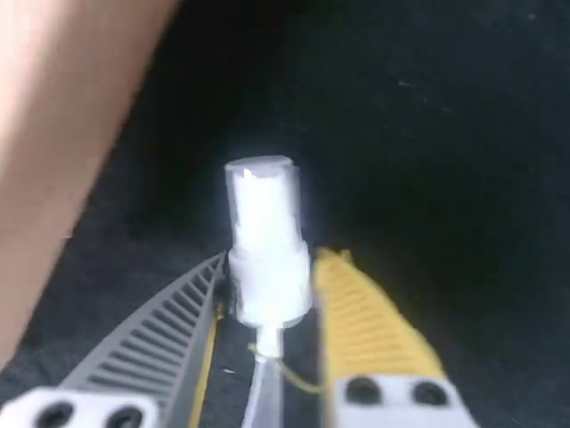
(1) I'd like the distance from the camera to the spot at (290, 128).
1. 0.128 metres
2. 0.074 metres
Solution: 1. 0.128 metres
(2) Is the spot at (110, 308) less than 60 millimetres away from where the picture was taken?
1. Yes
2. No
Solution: 2. No
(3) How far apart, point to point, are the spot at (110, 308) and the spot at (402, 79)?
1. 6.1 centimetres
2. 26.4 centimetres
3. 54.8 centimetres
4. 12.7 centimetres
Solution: 4. 12.7 centimetres
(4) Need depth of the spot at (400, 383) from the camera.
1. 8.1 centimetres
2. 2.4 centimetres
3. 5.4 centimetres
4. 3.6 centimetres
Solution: 1. 8.1 centimetres
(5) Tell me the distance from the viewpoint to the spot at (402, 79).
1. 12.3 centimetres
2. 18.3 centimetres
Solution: 1. 12.3 centimetres
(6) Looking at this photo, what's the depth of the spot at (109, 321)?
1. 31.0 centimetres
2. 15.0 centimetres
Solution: 2. 15.0 centimetres
